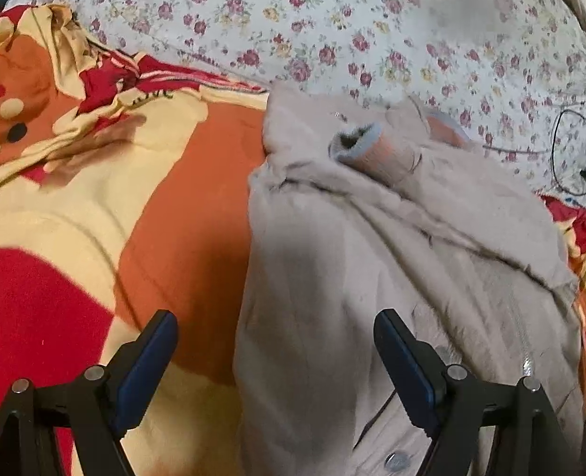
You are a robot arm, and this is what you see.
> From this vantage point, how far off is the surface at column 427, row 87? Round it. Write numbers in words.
Thirty-eight centimetres.
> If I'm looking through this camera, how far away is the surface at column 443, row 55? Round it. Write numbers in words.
Thirty-seven centimetres.
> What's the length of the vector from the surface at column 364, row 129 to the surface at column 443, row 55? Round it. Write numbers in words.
Thirty-three centimetres.
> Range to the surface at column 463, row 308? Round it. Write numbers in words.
Seventeen centimetres.
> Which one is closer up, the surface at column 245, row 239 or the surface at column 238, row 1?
The surface at column 245, row 239.
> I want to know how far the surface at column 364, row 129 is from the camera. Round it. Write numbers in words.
Twenty-two centimetres.
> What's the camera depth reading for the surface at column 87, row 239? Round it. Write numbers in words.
Fifteen centimetres.
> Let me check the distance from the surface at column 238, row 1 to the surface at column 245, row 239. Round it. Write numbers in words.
Thirty-seven centimetres.
